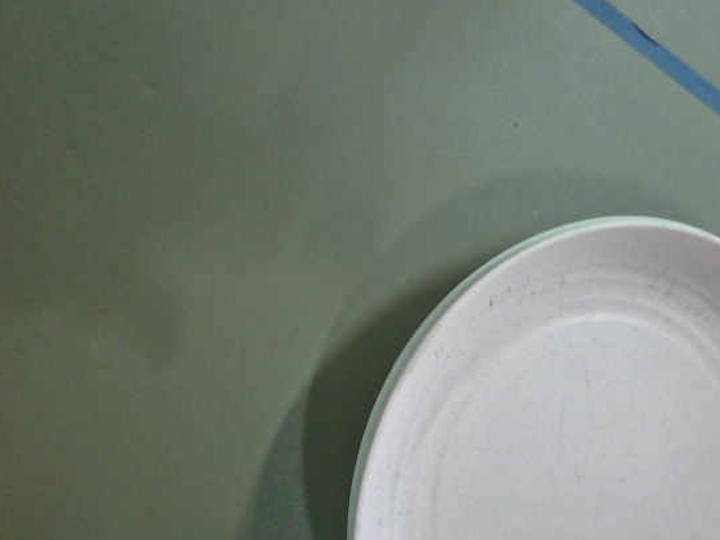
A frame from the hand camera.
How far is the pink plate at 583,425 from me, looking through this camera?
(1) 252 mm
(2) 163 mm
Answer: (1)
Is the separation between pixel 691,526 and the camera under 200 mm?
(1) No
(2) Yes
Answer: (1)
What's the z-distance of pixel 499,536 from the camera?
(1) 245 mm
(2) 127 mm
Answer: (1)
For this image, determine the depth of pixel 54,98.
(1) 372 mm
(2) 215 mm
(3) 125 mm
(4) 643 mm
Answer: (2)
